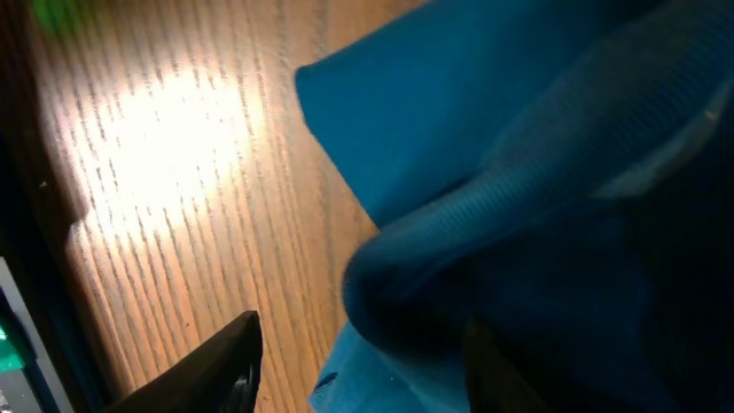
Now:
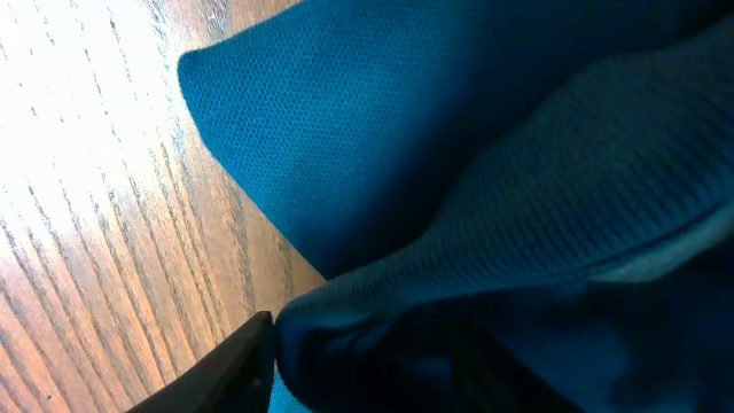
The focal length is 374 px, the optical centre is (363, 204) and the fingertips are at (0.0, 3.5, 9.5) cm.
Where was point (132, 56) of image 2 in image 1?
[265, 79]
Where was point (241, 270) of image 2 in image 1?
[325, 234]
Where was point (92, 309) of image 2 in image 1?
[222, 257]
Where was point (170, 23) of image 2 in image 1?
[290, 57]
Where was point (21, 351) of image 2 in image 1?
[176, 284]
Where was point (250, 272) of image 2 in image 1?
[331, 237]
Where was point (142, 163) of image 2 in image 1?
[264, 150]
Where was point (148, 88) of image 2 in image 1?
[273, 99]
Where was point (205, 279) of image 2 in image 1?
[299, 240]
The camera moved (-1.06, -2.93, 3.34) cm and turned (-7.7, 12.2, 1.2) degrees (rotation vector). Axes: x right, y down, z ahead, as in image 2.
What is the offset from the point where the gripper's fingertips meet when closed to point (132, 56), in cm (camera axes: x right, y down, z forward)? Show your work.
In image 1: (265, 79)
Lens distortion: small
Corrected for the turn = (265, 79) rotated by (7.7, -12.2, -1.2) degrees = (160, 9)
Parallax in y = 9 - 56 = -47 px
Pixels from centre = 9 - 204 = -195 px
Depth = (focal length · move down - pixels from centre · move ahead) / parallax = (374 · (-2.93) - (-195) · 3.34) / (-47) = (-1095.82 - (-651.3)) / (-47) = -444.52 / (-47) = 9.5 cm
Right of the camera = (x - centre x) · depth / focal length = (132 - 363) · 9.5 / 374 = -5.9 cm
Down from the camera = (y - centre y) · depth / focal length = (56 - 204) · 9.5 / 374 = -3.8 cm
From the fingertips = (right, down, depth) - fingertips = (-5.9, -3.8, 9.5) - (0.0, 3.5, 9.5) = (-5.9, -7.3, 0.0) cm
Would the fingertips close on that exact spot? no
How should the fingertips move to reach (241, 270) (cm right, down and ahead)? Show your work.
In image 1: (325, 234)
Lens distortion: small
Corrected for the turn = (325, 234) rotated by (7.7, -12.2, -1.2) degrees = (242, 185)
Parallax in y = 185 - 270 = -85 px
Pixels from centre = 185 - 204 = -19 px
Depth = (focal length · move down - pixels from centre · move ahead) / parallax = (374 · (-2.93) - (-19) · 3.34) / (-85) = (-1095.82 - (-63.46)) / (-85) = -1032.36 / (-85) = 12.1 cm
Right of the camera = (x - centre x) · depth / focal length = (241 - 363) · 12.1 / 374 = -3.9 cm
Down from the camera = (y - centre y) · depth / focal length = (270 - 204) · 12.1 / 374 = 2.1 cm
From the fingertips = (right, down, depth) - fingertips = (-3.9, 2.1, 12.1) - (0.0, 3.5, 9.5) = (-3.9, -1.4, 2.6) cm
Would the fingertips close on that exact spot? no
